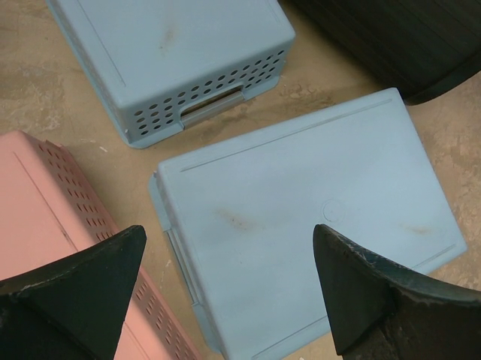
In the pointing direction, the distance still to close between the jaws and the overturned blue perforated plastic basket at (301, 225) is 65 millimeters.
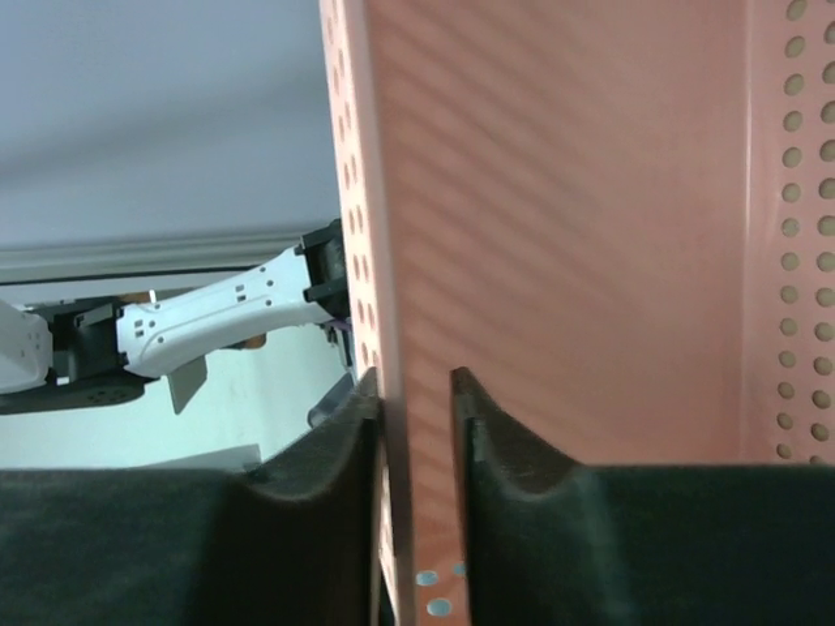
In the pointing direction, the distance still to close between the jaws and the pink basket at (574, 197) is 73 millimeters.
